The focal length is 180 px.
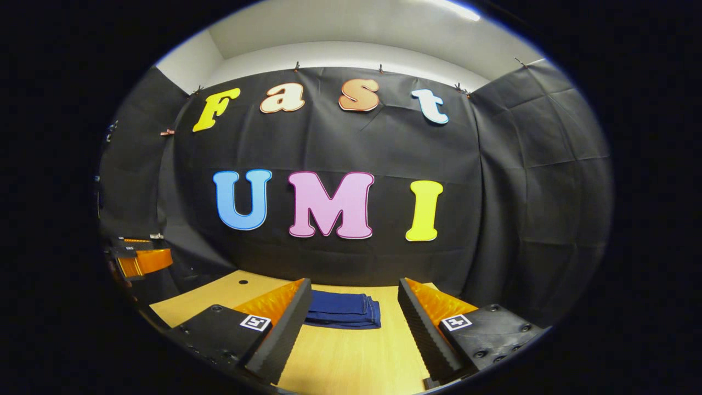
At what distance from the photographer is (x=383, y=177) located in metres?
0.756

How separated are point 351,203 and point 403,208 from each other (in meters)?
0.232

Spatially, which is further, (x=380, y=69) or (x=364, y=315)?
(x=380, y=69)

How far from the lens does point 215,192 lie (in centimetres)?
70.7

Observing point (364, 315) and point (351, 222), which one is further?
point (351, 222)

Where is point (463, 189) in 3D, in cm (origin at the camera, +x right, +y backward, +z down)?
(57.5, -77.1, -7.1)

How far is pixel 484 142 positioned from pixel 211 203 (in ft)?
5.266

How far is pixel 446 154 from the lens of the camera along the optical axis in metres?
0.781

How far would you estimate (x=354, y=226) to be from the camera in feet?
2.439

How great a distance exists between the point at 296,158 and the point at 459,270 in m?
1.054

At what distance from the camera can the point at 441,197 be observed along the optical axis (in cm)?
76.2

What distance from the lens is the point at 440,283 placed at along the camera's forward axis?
2.515ft

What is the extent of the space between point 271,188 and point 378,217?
0.496 metres

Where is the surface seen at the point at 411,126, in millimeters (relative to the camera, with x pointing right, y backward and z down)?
(298, -776, -430)

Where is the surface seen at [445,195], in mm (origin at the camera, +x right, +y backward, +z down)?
(453, -764, -37)

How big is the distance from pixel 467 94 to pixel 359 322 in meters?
1.673

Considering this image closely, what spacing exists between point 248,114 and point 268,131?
20.0 centimetres

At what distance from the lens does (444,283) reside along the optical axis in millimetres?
765

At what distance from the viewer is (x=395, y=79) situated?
2.611 ft

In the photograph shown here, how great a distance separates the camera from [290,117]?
73.0cm
